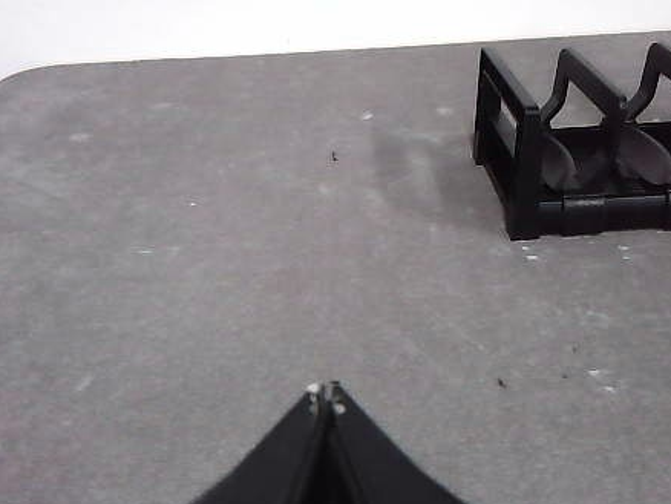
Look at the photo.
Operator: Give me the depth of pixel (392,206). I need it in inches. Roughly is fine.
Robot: approximately 18in
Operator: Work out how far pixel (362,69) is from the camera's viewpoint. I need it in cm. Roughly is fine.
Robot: approximately 70cm
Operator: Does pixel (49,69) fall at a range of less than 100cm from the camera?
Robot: yes
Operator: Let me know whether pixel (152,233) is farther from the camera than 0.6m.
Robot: no
